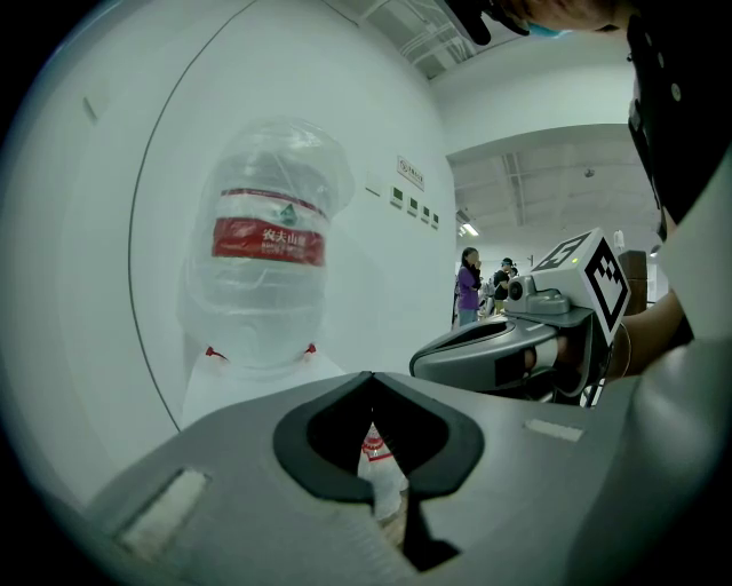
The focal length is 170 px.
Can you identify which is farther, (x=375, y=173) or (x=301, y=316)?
(x=375, y=173)

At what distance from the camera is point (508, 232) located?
173.65 inches

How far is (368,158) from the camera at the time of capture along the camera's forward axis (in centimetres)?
65.5

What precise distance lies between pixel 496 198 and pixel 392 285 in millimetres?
4823

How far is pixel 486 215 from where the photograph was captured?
4.391 metres

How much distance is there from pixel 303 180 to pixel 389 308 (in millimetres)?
643

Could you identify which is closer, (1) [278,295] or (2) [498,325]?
(2) [498,325]

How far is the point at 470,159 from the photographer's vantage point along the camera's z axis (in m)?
1.128

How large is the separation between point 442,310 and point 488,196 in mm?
4293

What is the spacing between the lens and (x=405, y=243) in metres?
0.845

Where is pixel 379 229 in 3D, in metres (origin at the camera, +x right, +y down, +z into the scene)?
(0.050, -0.259, 0.718)

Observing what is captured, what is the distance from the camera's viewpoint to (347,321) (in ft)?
2.064

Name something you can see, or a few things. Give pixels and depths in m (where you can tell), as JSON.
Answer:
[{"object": "red label", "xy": [268, 239], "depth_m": 0.217}, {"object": "red band", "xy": [373, 448]}]

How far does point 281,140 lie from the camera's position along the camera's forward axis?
0.192 metres

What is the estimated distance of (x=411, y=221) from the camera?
2.851ft

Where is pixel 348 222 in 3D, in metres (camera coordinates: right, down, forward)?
(-0.071, -0.248, 0.611)

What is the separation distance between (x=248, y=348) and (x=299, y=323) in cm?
9.1

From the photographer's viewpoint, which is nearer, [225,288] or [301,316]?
[225,288]
